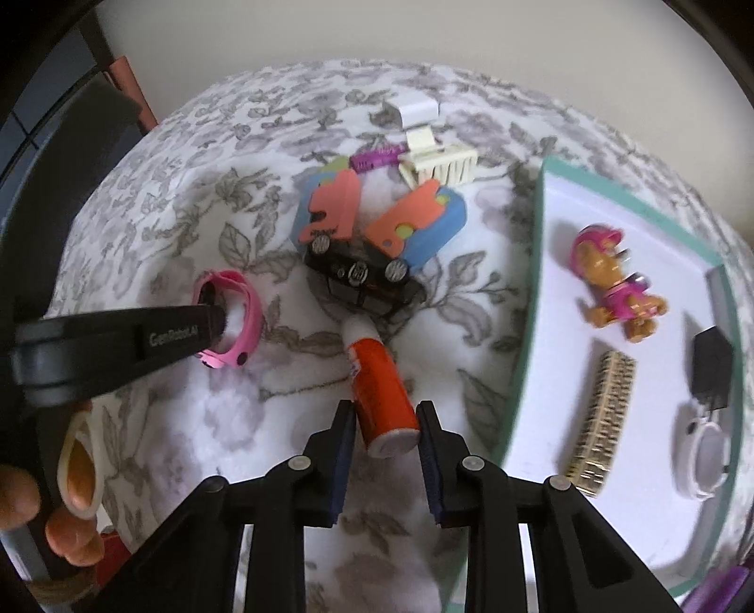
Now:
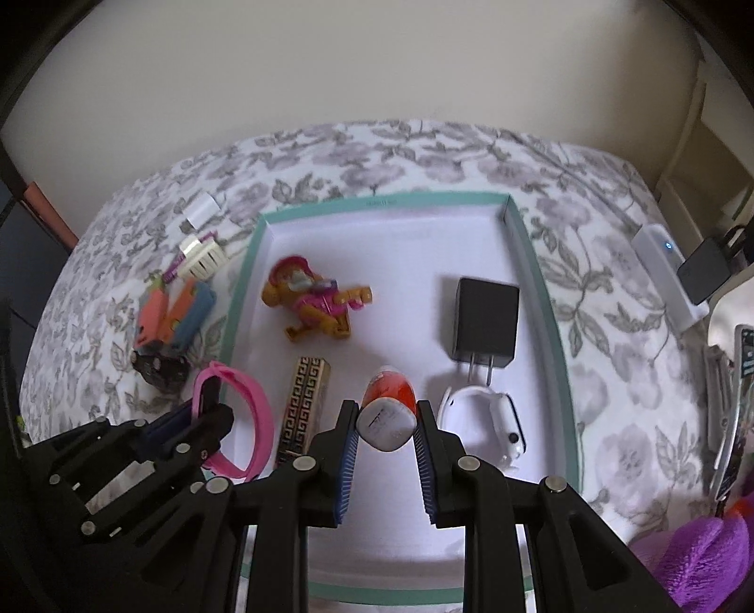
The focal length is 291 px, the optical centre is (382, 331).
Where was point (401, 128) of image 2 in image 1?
[618, 137]
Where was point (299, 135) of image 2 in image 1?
[514, 89]
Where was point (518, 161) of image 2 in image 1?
[706, 224]
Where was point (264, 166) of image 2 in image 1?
[483, 100]
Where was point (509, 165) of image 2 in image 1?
[704, 226]
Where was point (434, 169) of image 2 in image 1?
[660, 199]
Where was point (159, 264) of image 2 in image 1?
[333, 146]
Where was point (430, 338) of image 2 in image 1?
[679, 367]
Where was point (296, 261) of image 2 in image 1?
[619, 238]
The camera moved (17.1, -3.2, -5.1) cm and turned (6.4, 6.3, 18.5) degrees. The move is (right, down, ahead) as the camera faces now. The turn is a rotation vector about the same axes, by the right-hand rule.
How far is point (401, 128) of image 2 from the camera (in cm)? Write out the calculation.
In image 1: (618, 137)
Lens distortion: too large to triangulate
Depth ≈ 33.7 cm
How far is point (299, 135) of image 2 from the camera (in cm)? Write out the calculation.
In image 1: (514, 89)
Lens distortion: too large to triangulate
Depth ≈ 37.0 cm
